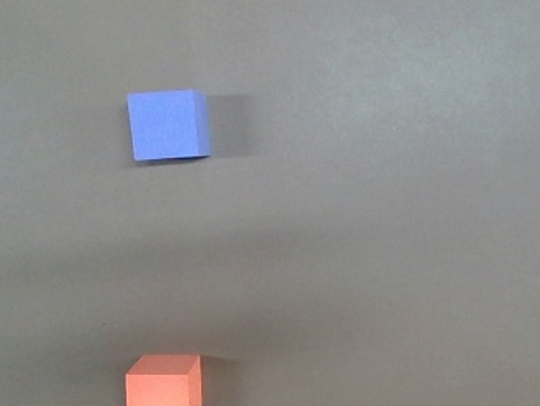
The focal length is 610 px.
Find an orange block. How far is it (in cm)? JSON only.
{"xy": [163, 391], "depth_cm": 58.6}
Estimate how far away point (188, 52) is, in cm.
58.7
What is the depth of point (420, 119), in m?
0.599
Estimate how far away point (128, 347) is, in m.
0.641
